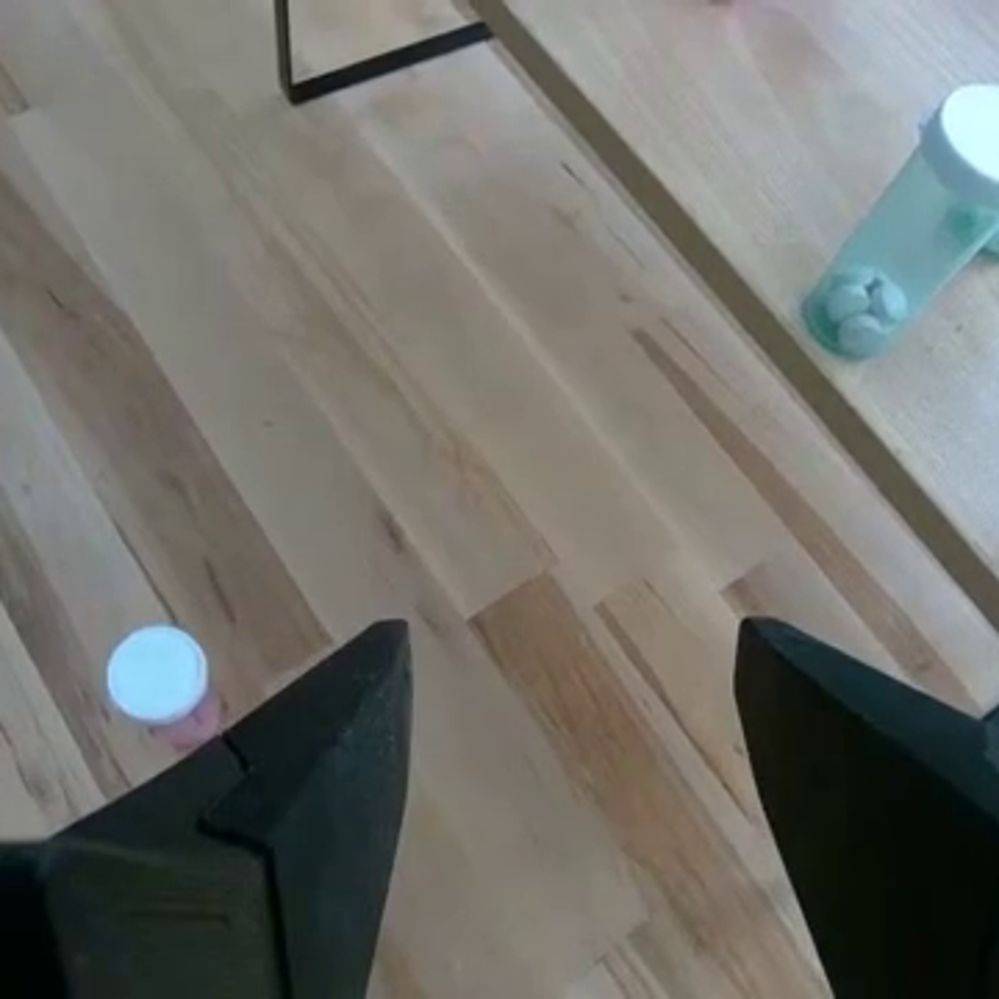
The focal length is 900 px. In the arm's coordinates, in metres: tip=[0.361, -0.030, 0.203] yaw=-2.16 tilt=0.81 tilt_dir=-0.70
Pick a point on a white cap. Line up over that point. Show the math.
White cap: at (994, 142)
Going straight down, the gripper lands at: (461, 831)
Error right in the picture ≈ 0.081 m
Error up in the picture ≈ 0.101 m
Picture right, in the arm's axes = (cos(yaw), sin(yaw)) = (cos(-2.16), sin(-2.16)) = (-0.556, -0.831)
Picture up, in the arm's axes = (-sin(yaw), cos(yaw)) = (0.831, -0.556)
Move = error right · picture right + error up · picture up = 0.081 · (-0.556, -0.831) + 0.101 · (0.831, -0.556) = (0.039, -0.123) m
Goal = tip + move = (0.361, -0.030) + (0.039, -0.123) = (0.400, -0.153) m
Distance to move = √(0.039² + (-0.123)²) = 0.129 m
Lined up to begin with (within 0.02 m)? 0.129 ≥ 0.02, so no
